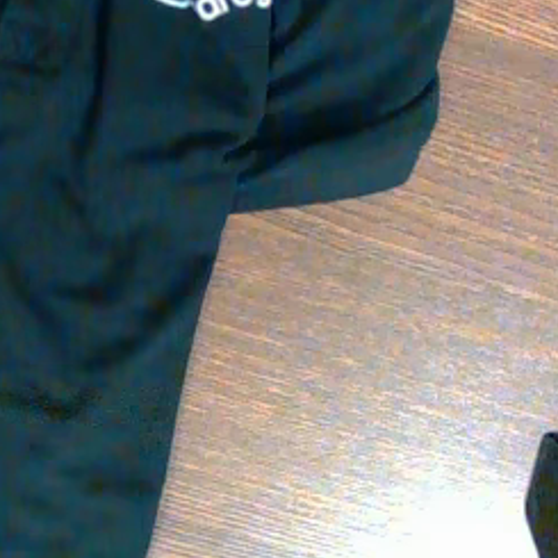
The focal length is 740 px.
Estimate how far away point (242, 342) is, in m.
0.308
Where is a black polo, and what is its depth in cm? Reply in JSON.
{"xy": [21, 33], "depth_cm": 28.0}
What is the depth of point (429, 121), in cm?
29.4
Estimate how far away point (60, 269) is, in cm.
29.7
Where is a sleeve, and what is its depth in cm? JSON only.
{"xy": [349, 119], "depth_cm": 29.3}
